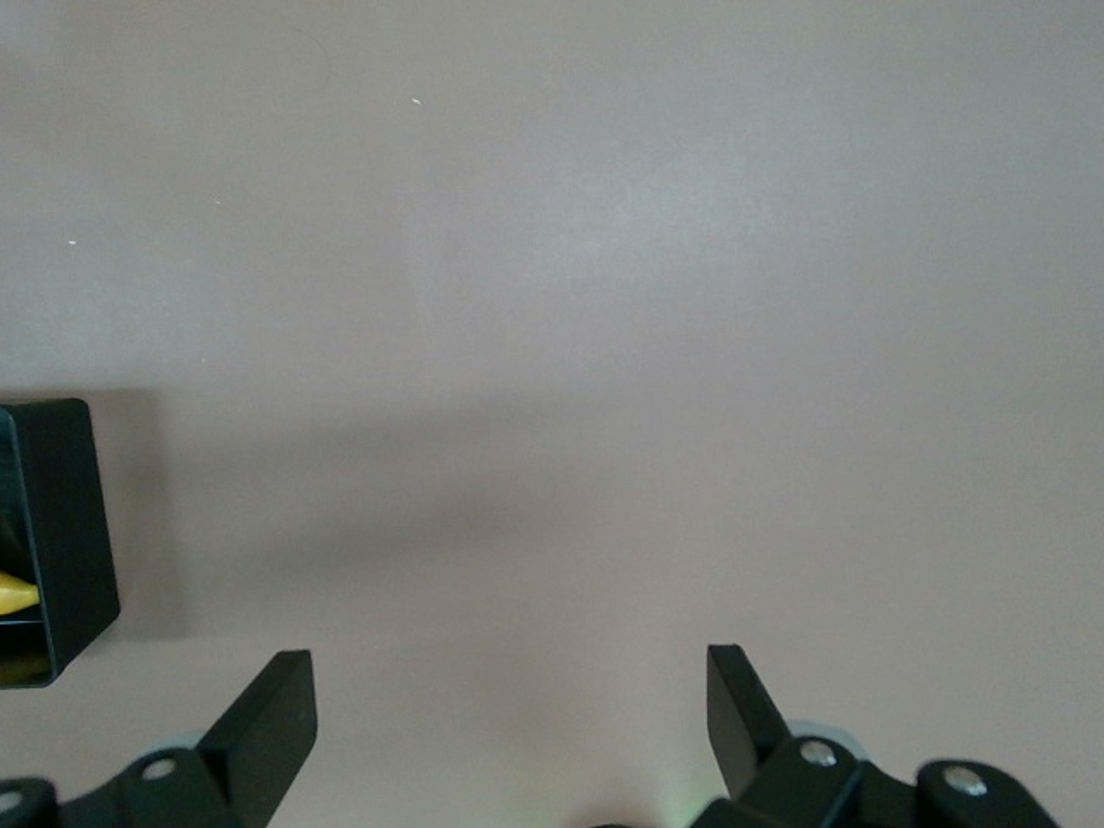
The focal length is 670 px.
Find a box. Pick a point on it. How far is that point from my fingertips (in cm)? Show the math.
Where the fingertips would meet: at (512, 659), depth ~ 16.4 cm
Box: at (61, 518), depth ~ 56.7 cm
Ahead = object depth - fingertip depth = 56.7 - 16.4 = 40.3 cm
Right of the fingertips ~ -41.4 cm
Down from the fingertips ~ 2.7 cm
Total distance = sqrt(ahead**2 + right**2 + down**2) = sqrt(40.3**2 + (-41.4)**2 + 2.7**2) = 57.8 cm
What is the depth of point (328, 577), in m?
0.65
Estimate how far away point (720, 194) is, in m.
0.59
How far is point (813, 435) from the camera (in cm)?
62.8
